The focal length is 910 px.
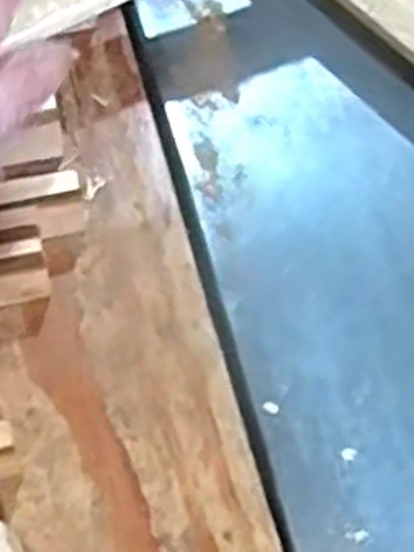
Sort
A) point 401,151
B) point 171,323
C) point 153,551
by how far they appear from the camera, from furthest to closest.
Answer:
point 401,151
point 171,323
point 153,551

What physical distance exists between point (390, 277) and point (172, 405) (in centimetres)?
14.2

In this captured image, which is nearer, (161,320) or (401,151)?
(161,320)

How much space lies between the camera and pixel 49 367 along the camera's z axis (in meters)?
0.456

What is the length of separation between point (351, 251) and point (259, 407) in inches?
4.09

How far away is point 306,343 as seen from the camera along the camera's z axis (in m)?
0.485

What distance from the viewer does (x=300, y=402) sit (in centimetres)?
47.2

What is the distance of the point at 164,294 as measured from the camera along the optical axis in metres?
0.475

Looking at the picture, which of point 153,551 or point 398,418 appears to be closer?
point 153,551

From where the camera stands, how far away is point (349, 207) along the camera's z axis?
0.519 m

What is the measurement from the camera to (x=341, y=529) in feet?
1.479

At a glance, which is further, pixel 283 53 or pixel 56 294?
pixel 283 53

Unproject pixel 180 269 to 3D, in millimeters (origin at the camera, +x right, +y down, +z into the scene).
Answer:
(-14, -3, 482)

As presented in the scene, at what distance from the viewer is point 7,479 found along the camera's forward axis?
1.417 ft

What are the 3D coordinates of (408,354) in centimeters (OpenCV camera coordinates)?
(10.5, 4.2, 49.3)

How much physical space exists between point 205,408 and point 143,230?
10.3 centimetres

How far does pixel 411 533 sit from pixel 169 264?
7.10 inches

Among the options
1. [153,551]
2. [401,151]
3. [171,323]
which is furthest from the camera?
[401,151]

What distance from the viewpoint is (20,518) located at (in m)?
0.426

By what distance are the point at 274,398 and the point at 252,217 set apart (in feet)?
0.338

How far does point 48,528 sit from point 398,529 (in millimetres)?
172

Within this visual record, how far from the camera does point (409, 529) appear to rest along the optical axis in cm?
45.8

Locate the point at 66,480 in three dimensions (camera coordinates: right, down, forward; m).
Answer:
(-0.068, 0.099, 0.436)
